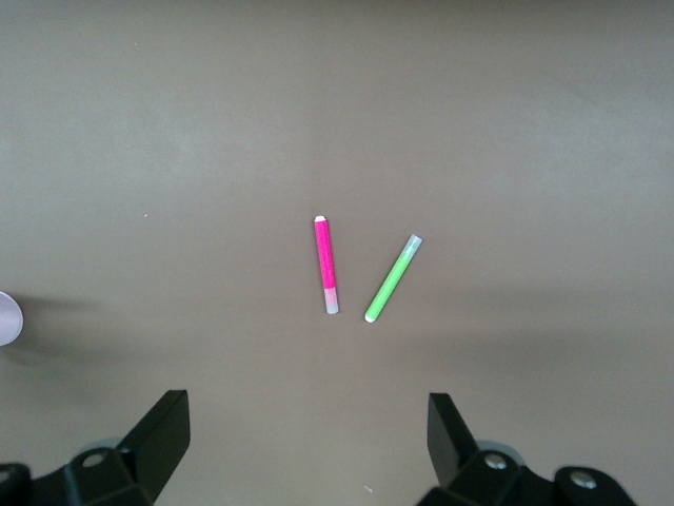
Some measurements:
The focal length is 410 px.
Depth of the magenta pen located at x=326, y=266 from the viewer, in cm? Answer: About 54.5cm from the camera.
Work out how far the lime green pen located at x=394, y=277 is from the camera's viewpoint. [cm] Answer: Somewhere near 54.9cm.
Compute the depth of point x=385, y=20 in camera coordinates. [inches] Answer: Estimated at 20.2in.
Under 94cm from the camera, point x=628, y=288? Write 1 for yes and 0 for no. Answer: 1
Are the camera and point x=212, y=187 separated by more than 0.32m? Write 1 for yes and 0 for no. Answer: 1
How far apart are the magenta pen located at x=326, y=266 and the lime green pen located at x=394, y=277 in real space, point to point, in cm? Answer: About 9.2cm.
